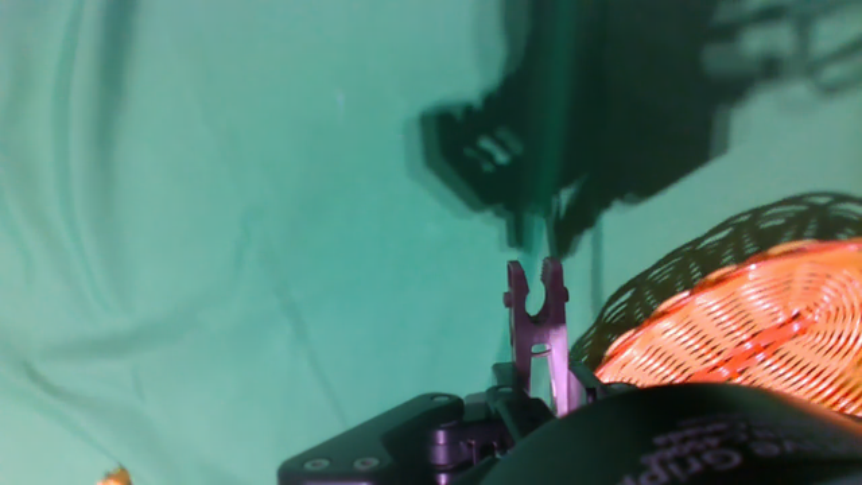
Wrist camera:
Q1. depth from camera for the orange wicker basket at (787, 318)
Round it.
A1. About 0.31 meters.

